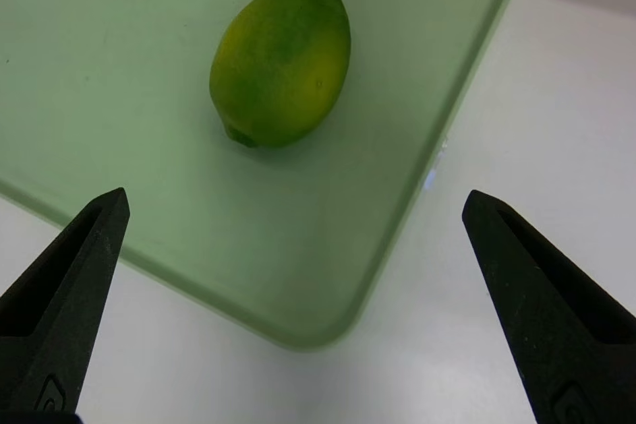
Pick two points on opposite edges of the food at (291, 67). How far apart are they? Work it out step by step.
Actual span ≈ 6.1 cm
Opposite edges: (220, 43), (342, 84)
Span in pixels = √((342 − 220)² + (84 − 43)²) = 129 px
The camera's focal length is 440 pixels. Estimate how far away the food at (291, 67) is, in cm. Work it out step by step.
Distance = focal length × actual span / span in pixels = 440 × 6.1 / 129 = 20.8 cm
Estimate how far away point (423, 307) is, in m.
0.238
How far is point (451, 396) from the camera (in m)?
0.233
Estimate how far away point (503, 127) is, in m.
0.228
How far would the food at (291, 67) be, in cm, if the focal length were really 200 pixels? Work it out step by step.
Distance = focal length × actual span / span in pixels = 200 × 6.1 / 129 = 9.5 cm
